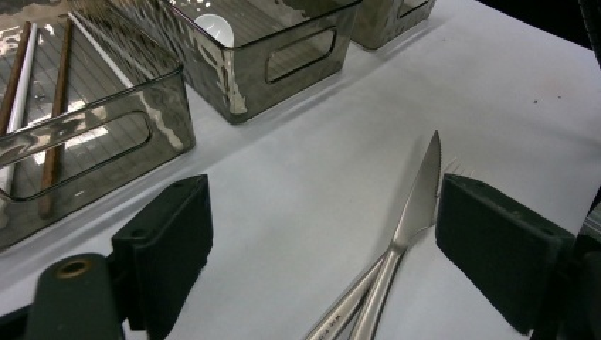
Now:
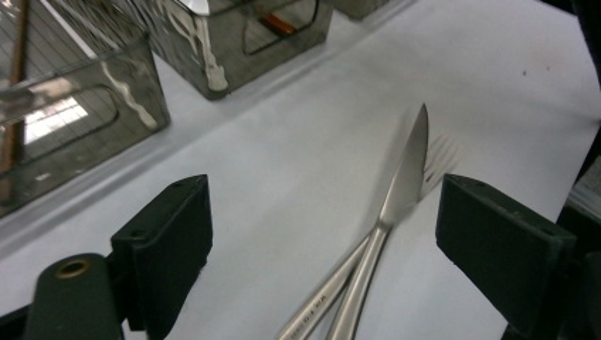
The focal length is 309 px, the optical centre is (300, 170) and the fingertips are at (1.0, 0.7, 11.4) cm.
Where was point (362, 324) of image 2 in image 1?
out of view
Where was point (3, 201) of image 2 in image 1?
[43, 215]
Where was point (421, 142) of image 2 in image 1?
[434, 167]
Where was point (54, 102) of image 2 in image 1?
[94, 127]
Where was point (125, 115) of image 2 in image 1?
[155, 138]
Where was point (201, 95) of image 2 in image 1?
[224, 119]
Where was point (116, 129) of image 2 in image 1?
[147, 150]
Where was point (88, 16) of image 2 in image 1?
[126, 47]
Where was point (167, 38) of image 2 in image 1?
[196, 67]
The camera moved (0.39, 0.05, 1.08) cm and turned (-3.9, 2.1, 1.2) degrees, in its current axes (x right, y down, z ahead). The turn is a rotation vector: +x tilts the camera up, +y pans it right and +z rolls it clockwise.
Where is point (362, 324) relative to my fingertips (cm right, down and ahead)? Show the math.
In image 1: out of view, so can't triangulate
Depth by eye ≈ 18.1 cm
Right of the camera = (x − centre x) × depth / focal length = (362 − 300) × 18.1 / 309 = 3.6 cm
Down from the camera = (y − centre y) × depth / focal length = (324 − 170) × 18.1 / 309 = 9.0 cm
Offset = (right, down, depth) − fingertips = (3.6, 9.0, 18.1) − (1.0, 0.7, 11.4) = (2.6, 8.3, 6.7) cm
Between the fingers? no
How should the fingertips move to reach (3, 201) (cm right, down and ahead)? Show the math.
In image 1: (43, 215)
Lens distortion: small
With the camera's turn undone = (43, 215) rotated by (3.9, -2.1, -1.2) degrees = (26, 200)
Parallax in x = 26 − 3 = 23 px
Pixels from centre = 26 − 300 = -274 px
Depth = (focal length × move right − pixels from centre × move ahead) / parallax = (309 × 0.39 − (-274) × 1.08) / 23 = (120.51 − (-295.92)) / 23 = 416.43 / 23 = 18.1 cm
Right of the camera ≈ -17.6 cm
Down from the camera ≈ 1.9 cm
Offset = (right, down, depth) − fingertips = (-17.6, 1.9, 18.1) − (1.0, 0.7, 11.4) = (-18.6, 1.2, 6.7) cm
Between the fingers? no
